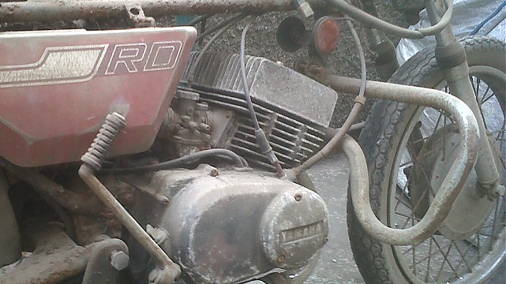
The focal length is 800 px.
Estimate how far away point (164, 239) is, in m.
1.300
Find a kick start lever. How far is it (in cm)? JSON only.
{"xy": [129, 222], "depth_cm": 124.8}
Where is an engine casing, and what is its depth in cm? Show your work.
Position in the image: (231, 222)
Edge pixels: (133, 211), (327, 233)
Size in the image = √((327 - 133)² + (233 - 211)²) = 195 px
True size ≈ 32.1 cm
Distance = focal length × true size / size in the image = 800 × 32.1 / 195 = 131.7 cm
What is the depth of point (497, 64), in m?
1.793
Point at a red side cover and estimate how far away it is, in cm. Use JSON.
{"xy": [46, 87], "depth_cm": 119.2}
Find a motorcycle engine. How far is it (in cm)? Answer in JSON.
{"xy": [235, 198], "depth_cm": 129.8}
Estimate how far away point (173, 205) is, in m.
1.312
